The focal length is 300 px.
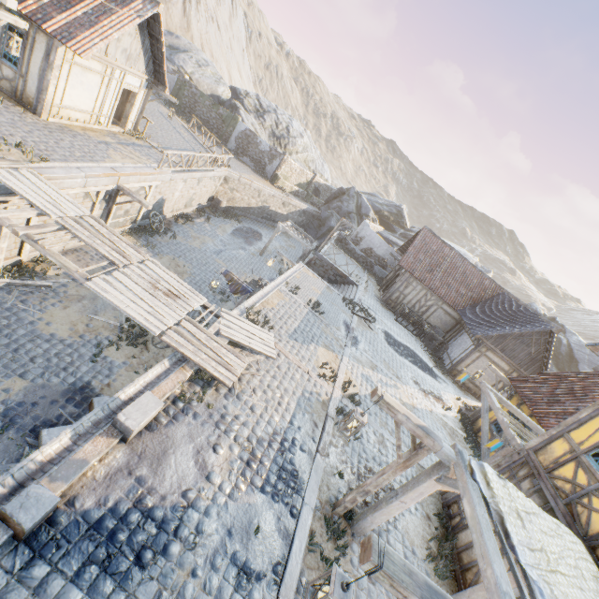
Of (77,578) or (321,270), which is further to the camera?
(321,270)

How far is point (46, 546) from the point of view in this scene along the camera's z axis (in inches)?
147

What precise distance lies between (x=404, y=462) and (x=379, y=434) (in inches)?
170

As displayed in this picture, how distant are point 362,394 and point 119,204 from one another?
41.6 ft

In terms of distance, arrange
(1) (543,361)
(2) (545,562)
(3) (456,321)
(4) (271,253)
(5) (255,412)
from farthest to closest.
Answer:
(4) (271,253)
(3) (456,321)
(1) (543,361)
(5) (255,412)
(2) (545,562)

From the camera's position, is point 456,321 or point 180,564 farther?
point 456,321

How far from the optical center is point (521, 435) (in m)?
8.79

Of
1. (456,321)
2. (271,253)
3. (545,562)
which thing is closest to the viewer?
(545,562)

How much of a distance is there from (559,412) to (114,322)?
16.9 m

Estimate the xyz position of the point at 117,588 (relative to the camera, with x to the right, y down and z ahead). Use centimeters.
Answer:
(-233, 370, 384)

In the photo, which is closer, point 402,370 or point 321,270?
point 402,370

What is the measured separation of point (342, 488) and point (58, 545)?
5.50 m

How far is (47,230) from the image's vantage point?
7480mm

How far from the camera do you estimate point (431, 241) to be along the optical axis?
2273 cm

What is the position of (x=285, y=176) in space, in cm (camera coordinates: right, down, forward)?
(-151, -1370, 3334)

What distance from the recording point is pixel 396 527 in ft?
24.0

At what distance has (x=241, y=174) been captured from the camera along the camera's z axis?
84.3ft

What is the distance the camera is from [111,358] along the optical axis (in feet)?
32.1

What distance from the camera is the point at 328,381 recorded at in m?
10.3

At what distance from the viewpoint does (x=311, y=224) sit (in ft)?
118

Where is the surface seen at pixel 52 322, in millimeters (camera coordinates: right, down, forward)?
(-7836, 729, 9516)

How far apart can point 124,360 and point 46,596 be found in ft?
24.0

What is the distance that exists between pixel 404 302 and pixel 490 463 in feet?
47.2
